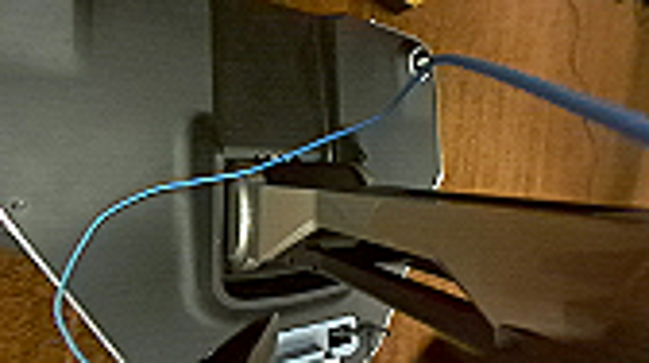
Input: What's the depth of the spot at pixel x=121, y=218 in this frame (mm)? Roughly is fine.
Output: Estimated at 363 mm.
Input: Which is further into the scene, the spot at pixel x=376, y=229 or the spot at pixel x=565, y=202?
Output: The spot at pixel x=376, y=229, I'd say.
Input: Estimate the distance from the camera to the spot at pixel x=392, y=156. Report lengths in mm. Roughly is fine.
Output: About 602 mm from the camera.
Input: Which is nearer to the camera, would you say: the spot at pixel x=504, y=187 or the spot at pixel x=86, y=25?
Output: The nearer one is the spot at pixel x=86, y=25.
